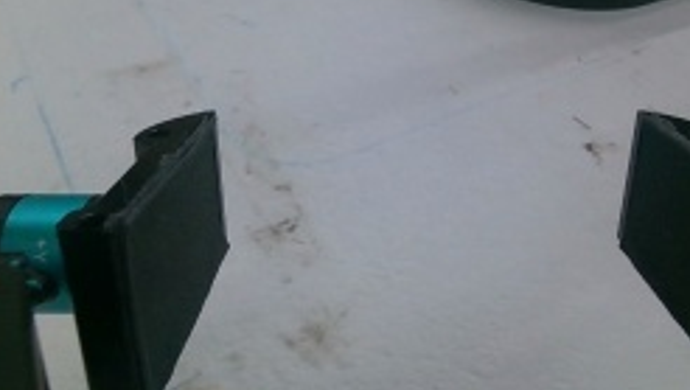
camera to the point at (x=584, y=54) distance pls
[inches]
10.4

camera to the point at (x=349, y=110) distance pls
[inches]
9.2

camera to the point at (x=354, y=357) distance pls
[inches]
6.6

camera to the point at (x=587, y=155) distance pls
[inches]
8.7

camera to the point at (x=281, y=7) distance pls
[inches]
11.0

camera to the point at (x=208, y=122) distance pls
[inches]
3.9

